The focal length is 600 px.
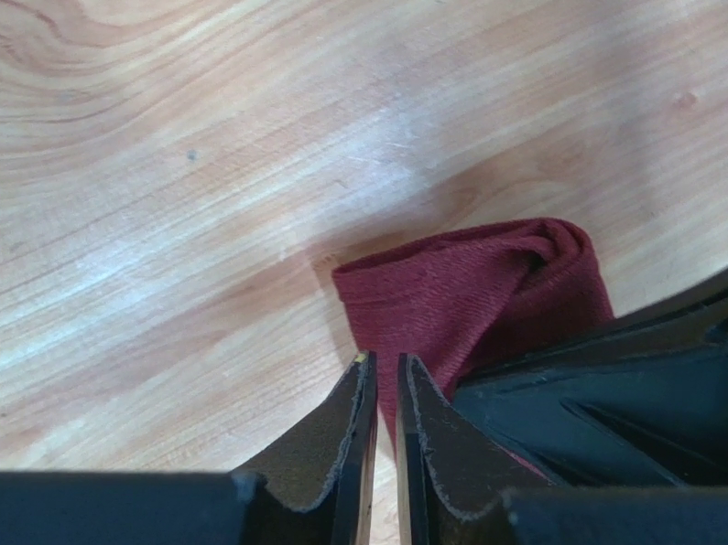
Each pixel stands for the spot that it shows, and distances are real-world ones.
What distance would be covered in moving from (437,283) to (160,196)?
82mm

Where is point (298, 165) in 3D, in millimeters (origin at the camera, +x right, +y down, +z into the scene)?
(-19, -32, 179)

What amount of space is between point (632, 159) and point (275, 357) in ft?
0.46

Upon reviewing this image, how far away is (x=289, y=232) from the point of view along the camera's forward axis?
183 mm

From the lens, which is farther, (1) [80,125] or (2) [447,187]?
(2) [447,187]

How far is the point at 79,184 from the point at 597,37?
0.537ft

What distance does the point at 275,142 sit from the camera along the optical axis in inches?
6.94

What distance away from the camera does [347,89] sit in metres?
0.18

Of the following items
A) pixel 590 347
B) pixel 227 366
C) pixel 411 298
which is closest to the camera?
pixel 590 347

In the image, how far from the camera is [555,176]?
198mm

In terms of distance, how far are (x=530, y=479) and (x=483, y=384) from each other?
85mm

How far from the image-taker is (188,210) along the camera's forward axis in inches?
6.90

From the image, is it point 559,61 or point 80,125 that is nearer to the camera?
point 80,125

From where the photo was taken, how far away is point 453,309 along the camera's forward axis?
0.540 feet

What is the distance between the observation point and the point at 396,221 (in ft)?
0.62

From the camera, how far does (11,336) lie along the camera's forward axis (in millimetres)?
172

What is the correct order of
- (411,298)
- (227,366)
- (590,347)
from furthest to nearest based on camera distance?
(227,366) > (411,298) > (590,347)

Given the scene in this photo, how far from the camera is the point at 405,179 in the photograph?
18.7 cm

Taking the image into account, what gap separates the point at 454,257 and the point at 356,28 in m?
0.07

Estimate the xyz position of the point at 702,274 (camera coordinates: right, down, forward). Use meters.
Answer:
(0.129, 0.001, 0.219)

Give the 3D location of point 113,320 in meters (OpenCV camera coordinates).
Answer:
(-0.074, 0.014, 0.177)

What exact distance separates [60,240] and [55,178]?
0.68 inches

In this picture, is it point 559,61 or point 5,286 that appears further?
point 559,61
